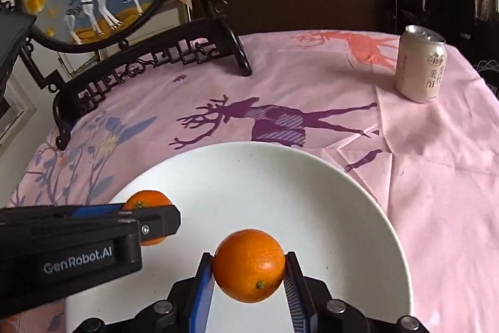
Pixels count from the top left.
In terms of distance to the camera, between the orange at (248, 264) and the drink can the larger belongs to the drink can.
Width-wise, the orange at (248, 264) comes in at 3.1 cm.
